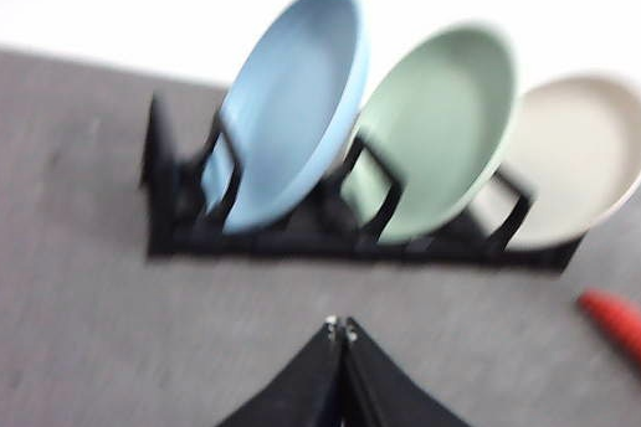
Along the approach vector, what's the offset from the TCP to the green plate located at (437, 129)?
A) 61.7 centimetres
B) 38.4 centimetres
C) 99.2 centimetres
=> B)
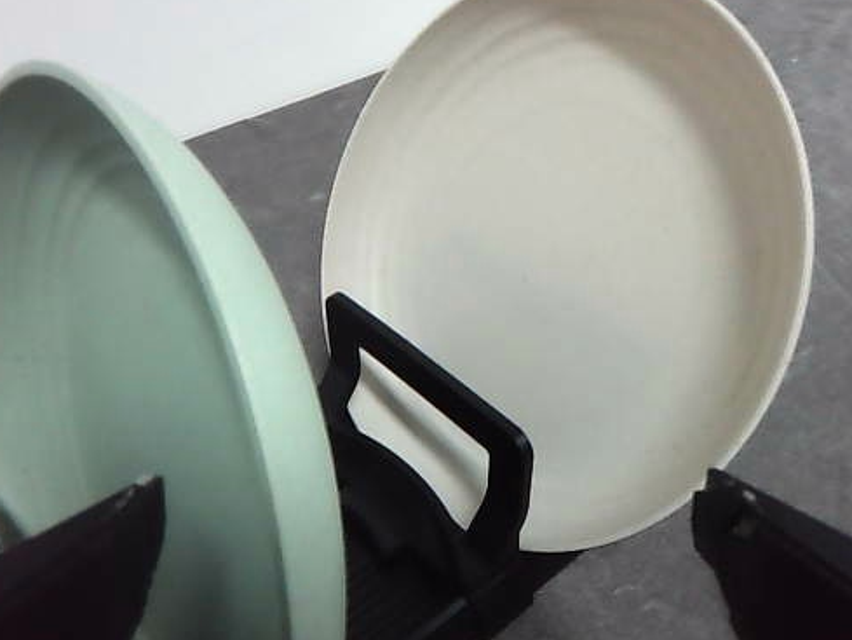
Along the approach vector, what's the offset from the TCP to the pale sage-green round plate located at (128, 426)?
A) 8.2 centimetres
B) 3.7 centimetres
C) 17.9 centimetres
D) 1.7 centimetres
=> A)
